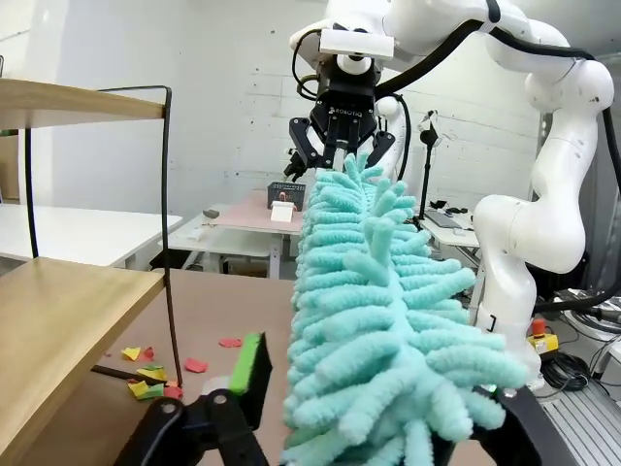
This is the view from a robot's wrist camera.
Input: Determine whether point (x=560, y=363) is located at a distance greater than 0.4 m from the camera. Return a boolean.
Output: True
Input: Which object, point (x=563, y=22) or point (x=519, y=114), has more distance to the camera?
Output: Point (x=519, y=114).
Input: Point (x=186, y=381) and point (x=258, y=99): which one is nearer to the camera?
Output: Point (x=186, y=381).
